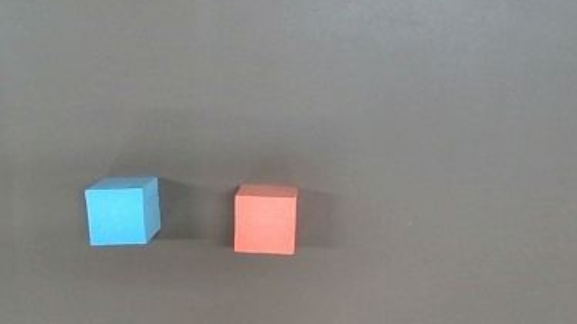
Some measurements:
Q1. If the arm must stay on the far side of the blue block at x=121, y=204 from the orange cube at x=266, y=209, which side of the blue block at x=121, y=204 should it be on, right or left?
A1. left

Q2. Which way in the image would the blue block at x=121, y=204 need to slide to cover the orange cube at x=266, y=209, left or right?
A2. right

